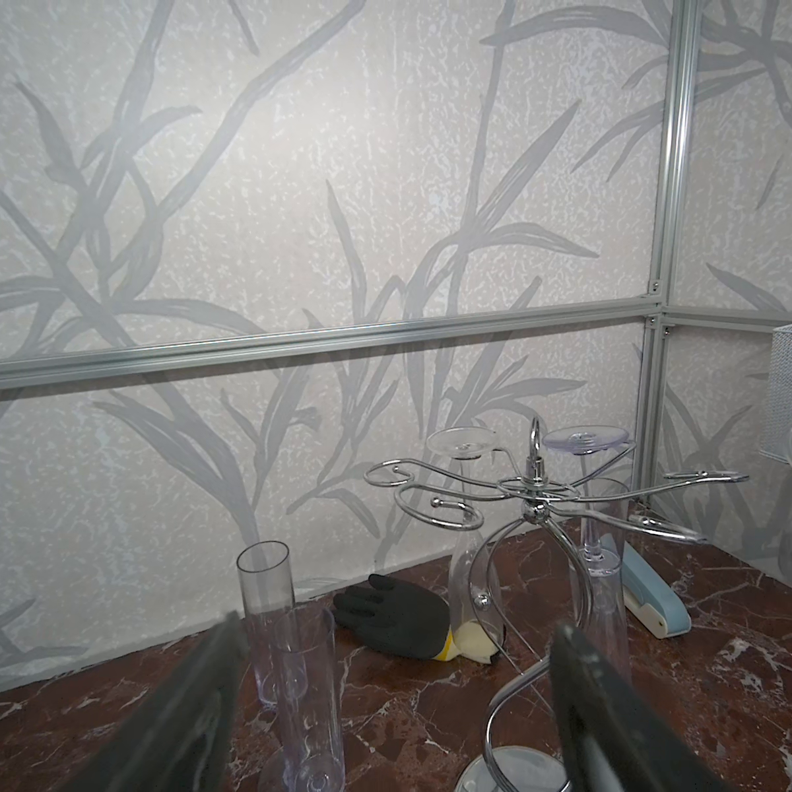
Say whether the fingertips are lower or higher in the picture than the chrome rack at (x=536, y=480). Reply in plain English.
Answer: The fingertips are lower in the picture.
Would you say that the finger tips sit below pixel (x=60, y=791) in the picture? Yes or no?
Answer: No.
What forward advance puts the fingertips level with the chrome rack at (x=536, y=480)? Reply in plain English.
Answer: Moving straight along its axis, the tool tip reaches the level of the chrome rack at (x=536, y=480) after 18.9 centimeters.
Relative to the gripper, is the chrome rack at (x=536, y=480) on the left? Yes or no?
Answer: no
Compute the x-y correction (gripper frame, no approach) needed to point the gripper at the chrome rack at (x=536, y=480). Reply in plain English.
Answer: To center the chrome rack at (x=536, y=480) on the tool axis, the gripper moves 10.3 centimeters to the right and 10.2 centimeters down.
